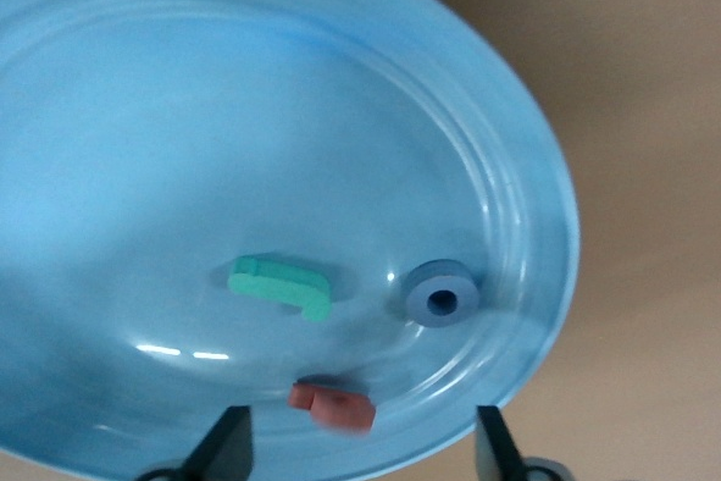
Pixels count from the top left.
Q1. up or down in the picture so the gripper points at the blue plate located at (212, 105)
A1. up

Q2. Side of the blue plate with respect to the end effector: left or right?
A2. left

